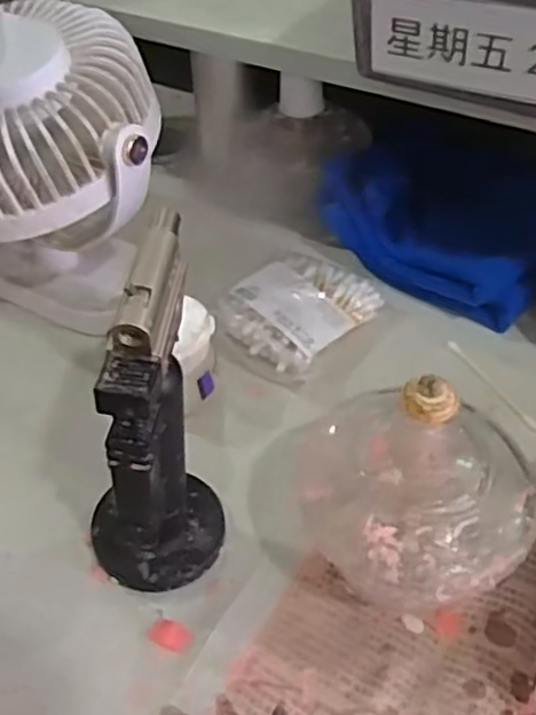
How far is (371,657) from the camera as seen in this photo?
0.309 metres

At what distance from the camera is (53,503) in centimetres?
36.2

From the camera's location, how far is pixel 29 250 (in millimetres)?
476

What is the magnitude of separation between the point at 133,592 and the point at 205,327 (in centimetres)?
13.1

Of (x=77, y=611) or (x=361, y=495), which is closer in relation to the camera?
(x=361, y=495)

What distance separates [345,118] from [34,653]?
0.375 m

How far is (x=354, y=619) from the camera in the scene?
321 millimetres

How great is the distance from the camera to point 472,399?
0.402m

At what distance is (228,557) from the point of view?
13.41 inches

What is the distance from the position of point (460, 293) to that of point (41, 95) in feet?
0.834

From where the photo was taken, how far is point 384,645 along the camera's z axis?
31.2cm

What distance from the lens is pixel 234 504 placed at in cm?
35.9

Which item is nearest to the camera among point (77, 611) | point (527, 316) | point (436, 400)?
point (436, 400)

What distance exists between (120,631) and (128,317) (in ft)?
0.507

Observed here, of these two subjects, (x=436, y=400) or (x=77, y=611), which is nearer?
(x=436, y=400)

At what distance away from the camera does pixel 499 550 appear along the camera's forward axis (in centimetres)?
28.1

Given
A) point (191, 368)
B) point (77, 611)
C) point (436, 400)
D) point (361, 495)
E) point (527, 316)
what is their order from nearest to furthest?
point (436, 400) → point (361, 495) → point (77, 611) → point (191, 368) → point (527, 316)

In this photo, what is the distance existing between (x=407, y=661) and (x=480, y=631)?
0.033 m

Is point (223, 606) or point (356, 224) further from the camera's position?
point (356, 224)

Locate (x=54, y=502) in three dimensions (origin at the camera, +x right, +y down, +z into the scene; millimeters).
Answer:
(-105, 71, 362)

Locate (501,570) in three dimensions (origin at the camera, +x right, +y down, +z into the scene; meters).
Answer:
(0.084, 0.077, 0.278)

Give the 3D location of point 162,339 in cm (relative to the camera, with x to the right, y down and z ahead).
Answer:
(-3.7, -0.6, 25.1)

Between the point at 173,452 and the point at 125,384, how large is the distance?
0.066 metres
